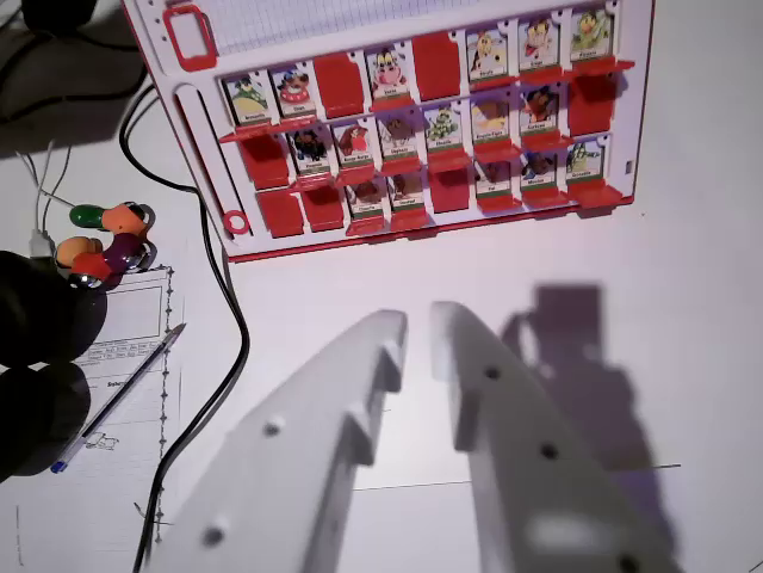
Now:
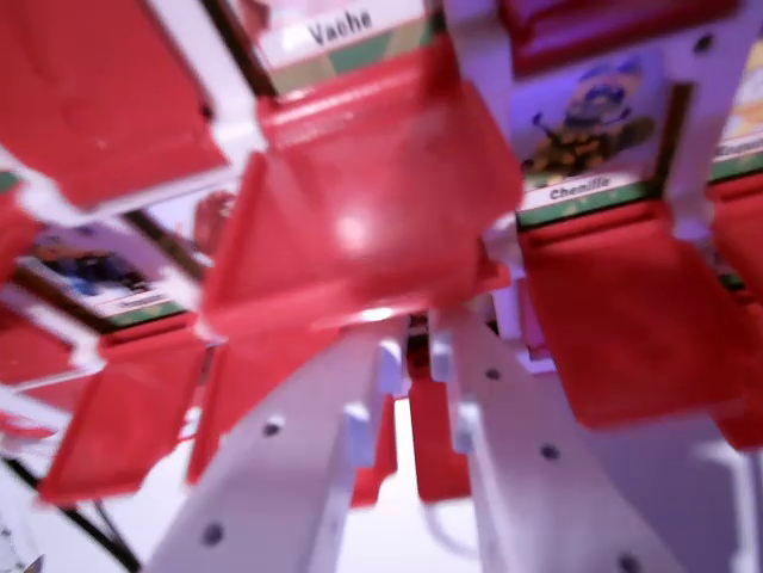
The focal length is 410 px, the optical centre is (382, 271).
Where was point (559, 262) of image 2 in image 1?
[436, 156]
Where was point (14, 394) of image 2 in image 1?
[255, 194]
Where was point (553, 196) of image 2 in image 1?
[437, 143]
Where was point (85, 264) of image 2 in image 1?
[306, 145]
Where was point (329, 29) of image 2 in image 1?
[388, 91]
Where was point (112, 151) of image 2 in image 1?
[341, 105]
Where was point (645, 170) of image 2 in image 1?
[459, 139]
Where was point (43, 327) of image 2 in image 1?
[286, 162]
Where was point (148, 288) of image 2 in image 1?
[318, 159]
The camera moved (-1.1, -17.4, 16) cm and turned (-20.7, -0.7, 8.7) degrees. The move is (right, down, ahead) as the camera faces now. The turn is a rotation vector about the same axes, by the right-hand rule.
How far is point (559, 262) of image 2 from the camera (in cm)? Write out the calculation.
Match in image 1: (436, 156)
Lens distortion: small
Corrected for the turn = (436, 156) rotated by (20.7, 0.7, -8.7) degrees = (418, -40)
Disparity in y = -40 - 262 = -302 px
Pixels from centre = -40 - 271 = -311 px
Depth = (focal length × move down - pixels from centre × move ahead) / disparity = (410 × (-17.4) - (-311) × 16) / (-302) = (-7134 - (-4976)) / (-302) = -2158 / (-302) = 7.1 cm
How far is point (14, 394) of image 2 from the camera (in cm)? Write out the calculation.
Match in image 1: (255, 194)
Lens distortion: small
Corrected for the turn = (255, 194) rotated by (20.7, 0.7, -8.7) degrees = (219, 47)
Disparity in y = 47 - 394 = -347 px
Pixels from centre = 47 - 271 = -224 px
Depth = (focal length × move down - pixels from centre × move ahead) / disparity = (410 × (-17.4) - (-224) × 16) / (-347) = (-7134 - (-3584)) / (-347) = -3550 / (-347) = 10.2 cm
